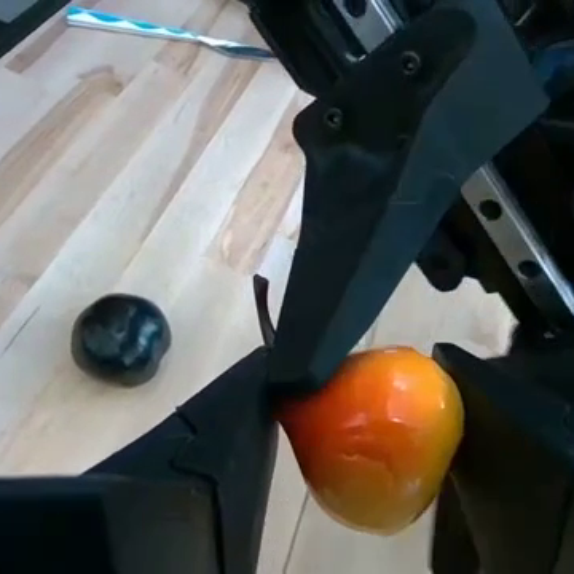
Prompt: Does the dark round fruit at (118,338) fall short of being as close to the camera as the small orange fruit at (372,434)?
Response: Yes.

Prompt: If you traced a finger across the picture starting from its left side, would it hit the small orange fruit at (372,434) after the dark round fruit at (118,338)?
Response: Yes.

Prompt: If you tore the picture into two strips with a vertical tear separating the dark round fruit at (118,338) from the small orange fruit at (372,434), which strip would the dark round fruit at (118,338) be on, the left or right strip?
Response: Left.

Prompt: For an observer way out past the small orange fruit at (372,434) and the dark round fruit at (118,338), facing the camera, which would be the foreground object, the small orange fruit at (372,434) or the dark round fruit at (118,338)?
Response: The dark round fruit.

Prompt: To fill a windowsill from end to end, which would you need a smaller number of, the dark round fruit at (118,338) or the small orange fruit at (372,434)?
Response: The dark round fruit.

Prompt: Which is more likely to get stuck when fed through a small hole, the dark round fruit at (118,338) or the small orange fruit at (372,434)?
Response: The dark round fruit.

